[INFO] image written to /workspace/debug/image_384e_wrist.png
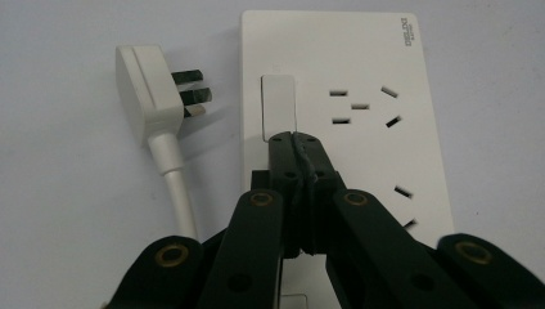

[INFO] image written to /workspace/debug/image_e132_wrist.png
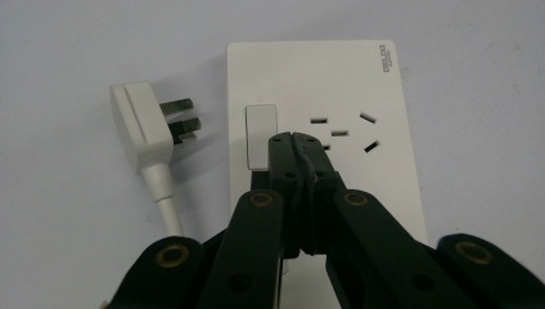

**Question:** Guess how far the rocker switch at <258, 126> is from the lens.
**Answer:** 0.126 m

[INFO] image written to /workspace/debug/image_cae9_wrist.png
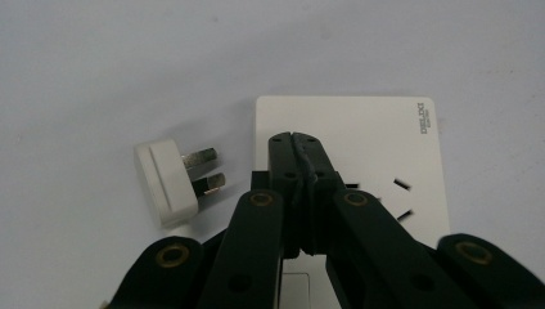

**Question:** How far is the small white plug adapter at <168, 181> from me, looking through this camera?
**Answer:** 0.111 m

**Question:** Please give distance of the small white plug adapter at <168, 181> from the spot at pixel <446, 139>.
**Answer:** 0.145 m

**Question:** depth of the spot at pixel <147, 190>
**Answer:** 0.114 m

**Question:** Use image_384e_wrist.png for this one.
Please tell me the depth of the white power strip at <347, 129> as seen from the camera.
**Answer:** 0.119 m

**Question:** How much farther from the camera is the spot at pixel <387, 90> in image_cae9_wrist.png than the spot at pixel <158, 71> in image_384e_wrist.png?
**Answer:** 0.048 m

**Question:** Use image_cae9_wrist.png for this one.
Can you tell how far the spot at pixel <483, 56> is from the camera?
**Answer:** 0.164 m

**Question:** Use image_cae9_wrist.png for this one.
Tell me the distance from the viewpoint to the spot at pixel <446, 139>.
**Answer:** 0.153 m

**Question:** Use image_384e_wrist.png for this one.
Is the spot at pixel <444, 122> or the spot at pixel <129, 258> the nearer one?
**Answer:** the spot at pixel <129, 258>

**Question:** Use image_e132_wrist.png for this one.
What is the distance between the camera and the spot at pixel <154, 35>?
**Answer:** 0.161 m

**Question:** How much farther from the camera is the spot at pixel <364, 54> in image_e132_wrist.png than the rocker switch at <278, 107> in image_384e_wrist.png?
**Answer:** 0.020 m

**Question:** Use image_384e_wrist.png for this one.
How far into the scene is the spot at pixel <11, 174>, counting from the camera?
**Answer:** 0.128 m

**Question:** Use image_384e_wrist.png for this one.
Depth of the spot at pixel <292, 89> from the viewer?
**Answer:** 0.120 m

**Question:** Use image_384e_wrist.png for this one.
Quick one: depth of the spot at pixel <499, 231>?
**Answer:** 0.139 m

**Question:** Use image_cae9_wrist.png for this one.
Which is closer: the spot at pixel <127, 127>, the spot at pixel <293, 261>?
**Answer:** the spot at pixel <293, 261>

